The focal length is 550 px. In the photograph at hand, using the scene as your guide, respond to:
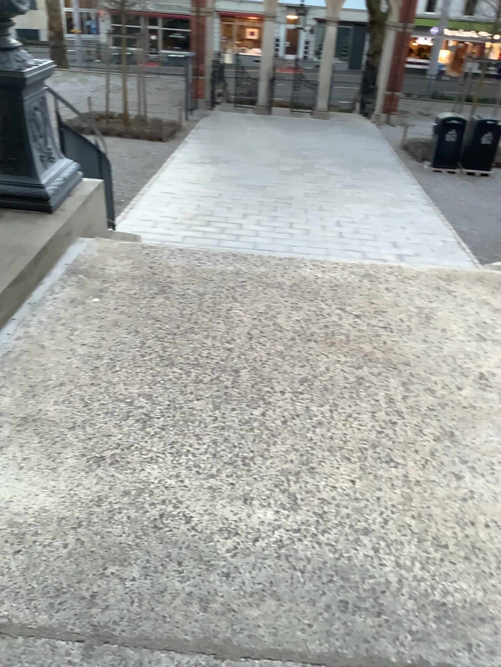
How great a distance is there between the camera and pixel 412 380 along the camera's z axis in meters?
2.37

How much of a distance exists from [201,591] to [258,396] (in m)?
0.87

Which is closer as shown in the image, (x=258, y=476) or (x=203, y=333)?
(x=258, y=476)

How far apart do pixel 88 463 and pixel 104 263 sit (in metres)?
1.61

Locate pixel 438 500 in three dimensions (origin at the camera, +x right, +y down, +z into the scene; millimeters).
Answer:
(620, 572, 1808)

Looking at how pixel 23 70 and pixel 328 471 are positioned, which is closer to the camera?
pixel 328 471

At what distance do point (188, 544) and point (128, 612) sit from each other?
0.25 metres

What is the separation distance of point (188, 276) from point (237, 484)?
61.5 inches

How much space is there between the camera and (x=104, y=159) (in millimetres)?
3961

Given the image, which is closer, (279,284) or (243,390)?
(243,390)

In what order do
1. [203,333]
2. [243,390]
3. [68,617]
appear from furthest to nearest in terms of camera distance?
[203,333], [243,390], [68,617]

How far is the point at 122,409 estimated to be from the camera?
209 centimetres

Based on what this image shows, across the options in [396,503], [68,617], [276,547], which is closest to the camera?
[68,617]

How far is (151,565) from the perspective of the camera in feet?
5.03

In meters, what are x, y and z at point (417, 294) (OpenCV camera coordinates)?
(0.94, -0.18, 3.08)

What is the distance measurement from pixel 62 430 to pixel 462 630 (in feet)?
4.60

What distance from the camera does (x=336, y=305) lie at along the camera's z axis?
9.58 ft

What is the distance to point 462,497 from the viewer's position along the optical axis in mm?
1826

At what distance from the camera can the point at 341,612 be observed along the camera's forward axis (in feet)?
4.77

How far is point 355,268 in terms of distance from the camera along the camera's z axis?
3.35 metres

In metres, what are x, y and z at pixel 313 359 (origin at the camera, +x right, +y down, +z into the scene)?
(0.28, 0.15, 2.46)

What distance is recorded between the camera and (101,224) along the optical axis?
3877mm

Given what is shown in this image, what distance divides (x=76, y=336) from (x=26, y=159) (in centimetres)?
137
